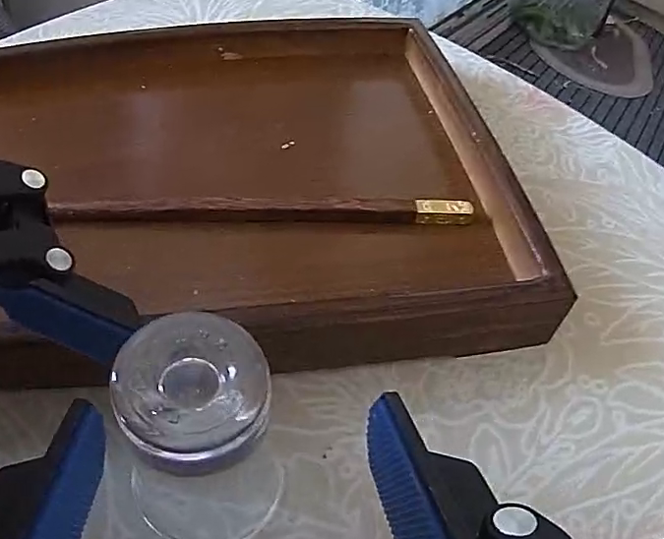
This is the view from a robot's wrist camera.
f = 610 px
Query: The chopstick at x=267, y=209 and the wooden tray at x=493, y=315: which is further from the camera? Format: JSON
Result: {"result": "chopstick"}
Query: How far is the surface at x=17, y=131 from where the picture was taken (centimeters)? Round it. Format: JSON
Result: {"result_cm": 24}
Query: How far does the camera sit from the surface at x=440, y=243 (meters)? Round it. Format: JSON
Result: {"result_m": 0.22}
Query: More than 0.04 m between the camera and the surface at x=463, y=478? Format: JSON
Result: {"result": true}
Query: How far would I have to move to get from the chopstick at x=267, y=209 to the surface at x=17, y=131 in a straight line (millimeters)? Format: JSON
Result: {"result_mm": 124}
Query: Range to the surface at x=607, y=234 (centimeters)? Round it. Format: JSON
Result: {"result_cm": 24}
